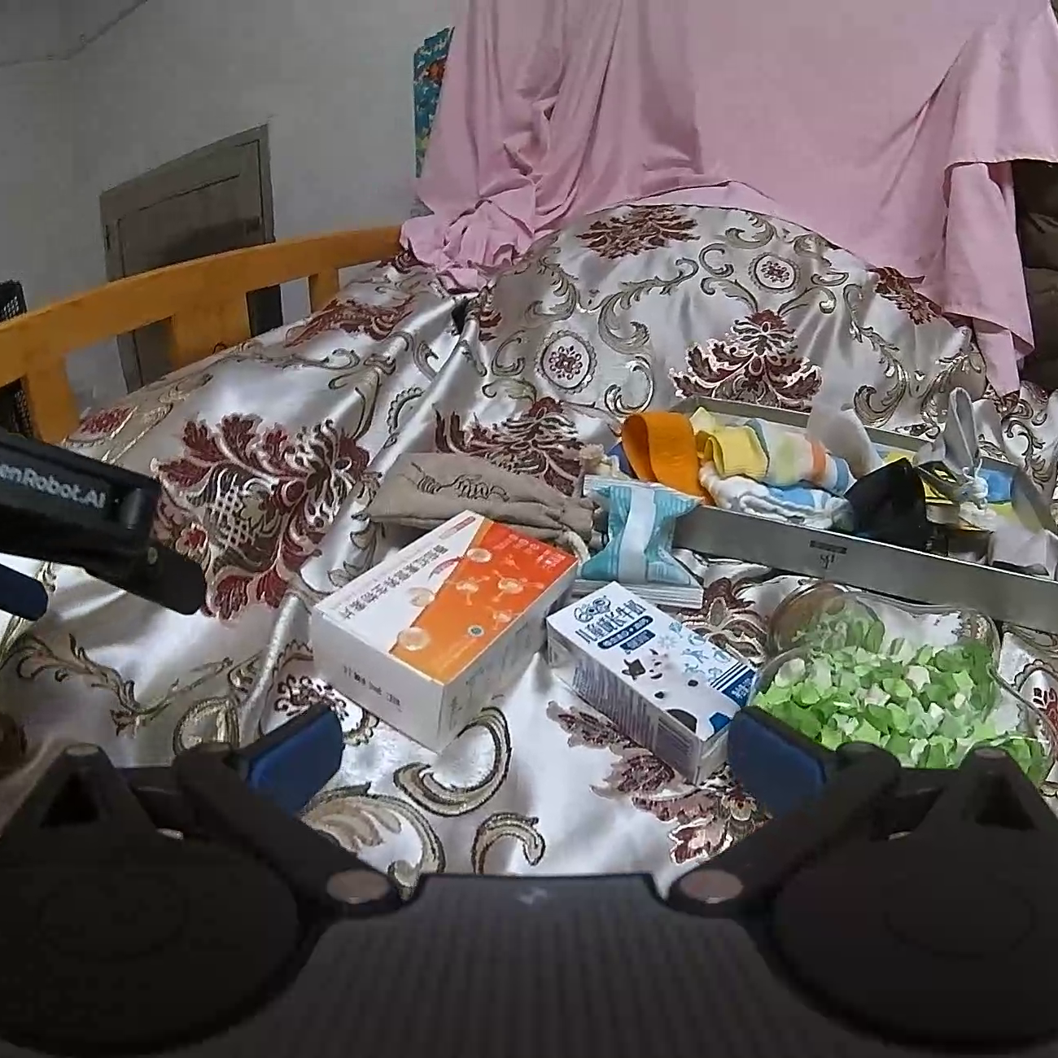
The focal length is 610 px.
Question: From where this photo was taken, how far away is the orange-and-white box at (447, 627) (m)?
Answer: 0.268

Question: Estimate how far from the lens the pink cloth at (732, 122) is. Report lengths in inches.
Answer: 32.4

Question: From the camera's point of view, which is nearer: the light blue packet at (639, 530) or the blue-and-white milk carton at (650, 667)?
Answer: blue-and-white milk carton

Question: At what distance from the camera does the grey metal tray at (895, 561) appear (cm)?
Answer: 32.6

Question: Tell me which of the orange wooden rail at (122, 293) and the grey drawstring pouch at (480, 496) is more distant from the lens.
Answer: orange wooden rail

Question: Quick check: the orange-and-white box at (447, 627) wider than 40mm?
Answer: Yep.

